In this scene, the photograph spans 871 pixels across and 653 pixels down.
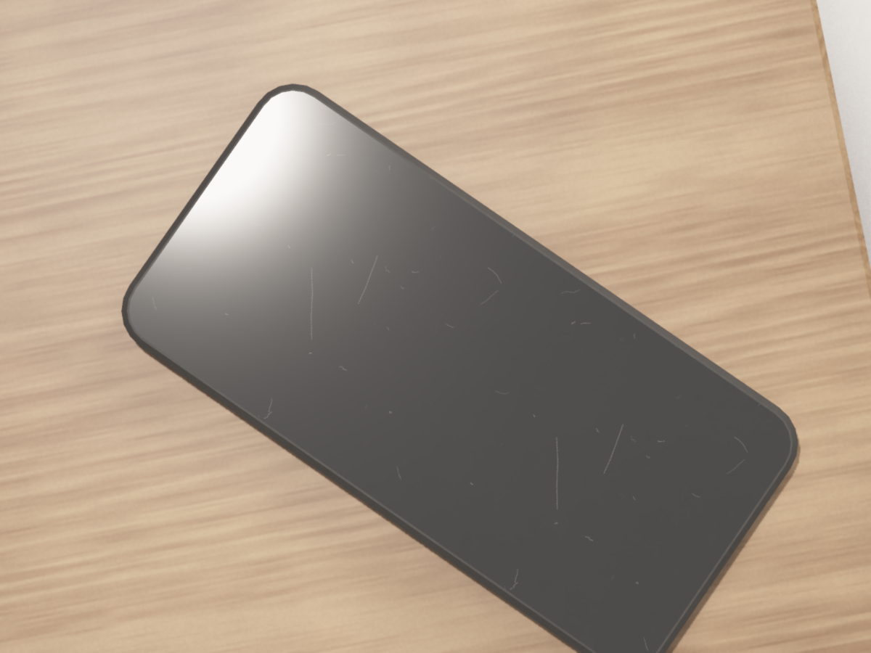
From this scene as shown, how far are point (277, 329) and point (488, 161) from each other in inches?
2.52

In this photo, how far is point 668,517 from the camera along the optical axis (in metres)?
0.527

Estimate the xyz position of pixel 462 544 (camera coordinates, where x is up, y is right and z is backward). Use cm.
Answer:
(-5.0, 0.6, -52.7)

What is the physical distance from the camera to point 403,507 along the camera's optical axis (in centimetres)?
52.7

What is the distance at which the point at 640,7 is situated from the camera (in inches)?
21.38

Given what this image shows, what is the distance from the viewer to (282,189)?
1.745ft

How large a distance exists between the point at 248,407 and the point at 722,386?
0.360ft

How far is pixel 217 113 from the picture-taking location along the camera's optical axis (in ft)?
1.777

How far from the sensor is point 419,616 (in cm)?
53.4

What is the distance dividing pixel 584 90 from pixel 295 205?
74 millimetres

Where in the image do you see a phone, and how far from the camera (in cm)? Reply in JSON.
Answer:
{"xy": [459, 376], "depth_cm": 52.9}

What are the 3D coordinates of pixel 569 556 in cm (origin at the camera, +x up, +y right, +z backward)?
(-5.3, 3.1, -52.6)

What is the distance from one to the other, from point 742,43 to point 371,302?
108 millimetres

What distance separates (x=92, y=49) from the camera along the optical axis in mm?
543

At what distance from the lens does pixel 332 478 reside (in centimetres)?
52.9
